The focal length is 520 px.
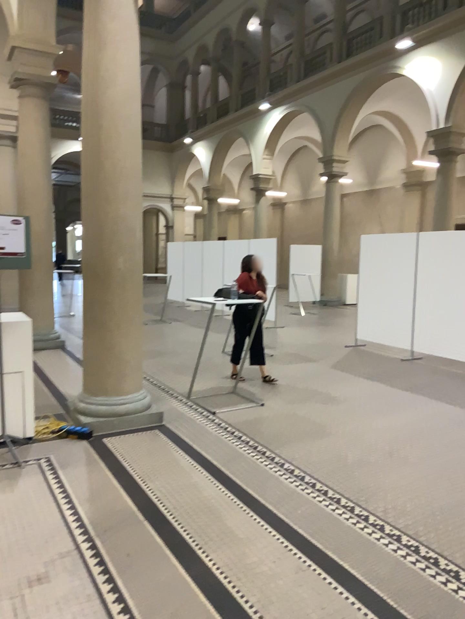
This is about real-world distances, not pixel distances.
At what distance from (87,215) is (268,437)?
246 cm

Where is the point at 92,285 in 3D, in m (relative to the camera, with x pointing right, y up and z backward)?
(-1.22, 0.15, -4.51)

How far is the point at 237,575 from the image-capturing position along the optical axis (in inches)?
98.1

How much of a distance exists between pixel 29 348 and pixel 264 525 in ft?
7.69

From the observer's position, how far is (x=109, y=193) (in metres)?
4.43

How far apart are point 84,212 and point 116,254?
1.45 ft

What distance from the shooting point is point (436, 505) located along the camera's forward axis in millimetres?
3219

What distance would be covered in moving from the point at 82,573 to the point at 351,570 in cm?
131

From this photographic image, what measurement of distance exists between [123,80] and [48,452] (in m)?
3.08

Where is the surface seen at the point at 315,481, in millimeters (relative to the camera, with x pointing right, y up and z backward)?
(575, -1234, -3568)

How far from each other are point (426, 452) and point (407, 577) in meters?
1.79

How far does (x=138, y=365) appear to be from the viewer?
470 cm

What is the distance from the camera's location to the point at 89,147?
4422mm

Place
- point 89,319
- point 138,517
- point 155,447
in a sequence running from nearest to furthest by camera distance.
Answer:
point 138,517 → point 155,447 → point 89,319

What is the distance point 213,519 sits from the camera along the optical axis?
3.02 m

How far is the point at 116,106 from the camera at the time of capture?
14.3ft

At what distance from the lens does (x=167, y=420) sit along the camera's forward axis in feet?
15.5

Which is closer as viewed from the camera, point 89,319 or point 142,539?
point 142,539

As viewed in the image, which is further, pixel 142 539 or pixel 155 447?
pixel 155 447

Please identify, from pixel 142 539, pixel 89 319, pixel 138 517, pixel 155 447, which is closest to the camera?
pixel 142 539

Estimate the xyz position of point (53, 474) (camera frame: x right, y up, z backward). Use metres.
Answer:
(-1.24, -1.19, -3.59)

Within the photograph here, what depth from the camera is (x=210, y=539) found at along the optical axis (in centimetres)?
281

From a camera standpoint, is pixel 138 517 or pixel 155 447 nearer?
pixel 138 517
